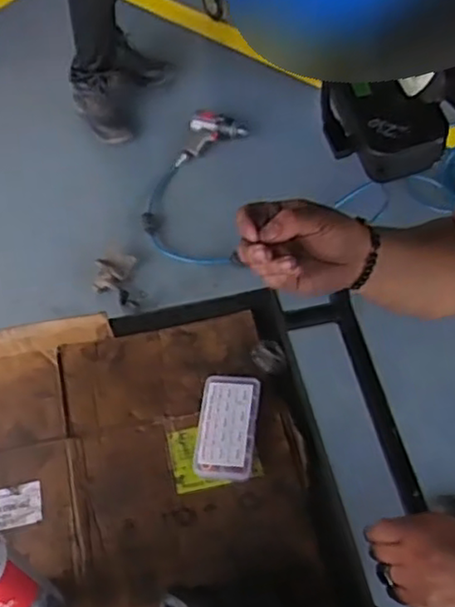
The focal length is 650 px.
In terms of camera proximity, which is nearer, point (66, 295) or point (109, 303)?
point (109, 303)

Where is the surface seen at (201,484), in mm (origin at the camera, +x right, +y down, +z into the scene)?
(-30, 204, 707)

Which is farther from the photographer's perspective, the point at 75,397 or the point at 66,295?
the point at 66,295

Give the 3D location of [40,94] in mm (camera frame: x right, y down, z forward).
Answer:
(-690, -745, 2577)

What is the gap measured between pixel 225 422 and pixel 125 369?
16.0cm

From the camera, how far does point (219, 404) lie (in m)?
0.75

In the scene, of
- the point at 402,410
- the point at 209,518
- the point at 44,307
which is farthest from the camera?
the point at 44,307

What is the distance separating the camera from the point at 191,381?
0.80 metres

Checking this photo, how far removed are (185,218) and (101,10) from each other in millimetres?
744

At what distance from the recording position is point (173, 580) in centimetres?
64.3

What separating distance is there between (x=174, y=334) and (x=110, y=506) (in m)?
0.24

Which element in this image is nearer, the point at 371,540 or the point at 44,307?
the point at 371,540

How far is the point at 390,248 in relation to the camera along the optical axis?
32.58 inches

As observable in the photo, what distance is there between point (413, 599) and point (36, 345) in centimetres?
53.3

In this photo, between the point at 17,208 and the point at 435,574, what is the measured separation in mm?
2165

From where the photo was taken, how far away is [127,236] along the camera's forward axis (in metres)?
2.26

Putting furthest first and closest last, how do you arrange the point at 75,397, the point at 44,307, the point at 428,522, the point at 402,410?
1. the point at 44,307
2. the point at 402,410
3. the point at 75,397
4. the point at 428,522

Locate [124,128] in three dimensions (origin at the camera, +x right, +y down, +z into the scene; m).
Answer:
(-0.370, -0.603, 2.474)

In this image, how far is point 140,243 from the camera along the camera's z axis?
2092 millimetres

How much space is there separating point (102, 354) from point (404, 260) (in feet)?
1.29

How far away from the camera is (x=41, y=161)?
98.69 inches

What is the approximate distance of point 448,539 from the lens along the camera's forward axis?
1.955ft

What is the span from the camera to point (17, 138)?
2556 millimetres
